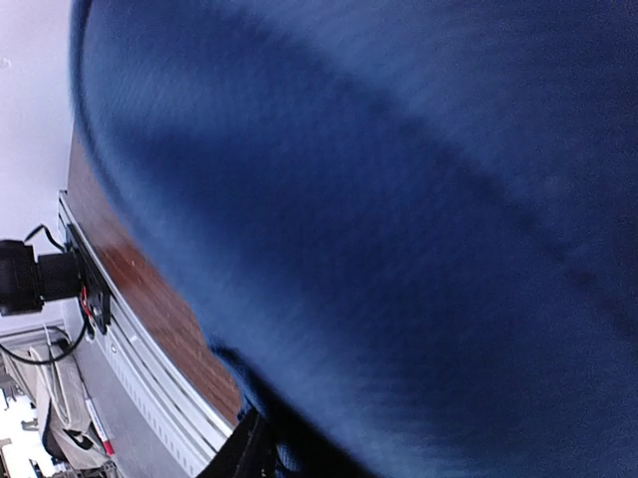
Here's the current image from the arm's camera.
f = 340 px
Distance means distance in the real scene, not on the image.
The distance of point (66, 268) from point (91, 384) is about 279 mm.
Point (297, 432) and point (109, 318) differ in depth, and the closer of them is point (297, 432).
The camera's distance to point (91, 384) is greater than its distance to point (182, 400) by 229 mm.
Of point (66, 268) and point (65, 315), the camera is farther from point (65, 315).
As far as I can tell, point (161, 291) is 238 mm from the camera.
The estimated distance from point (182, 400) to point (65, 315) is 480 mm.
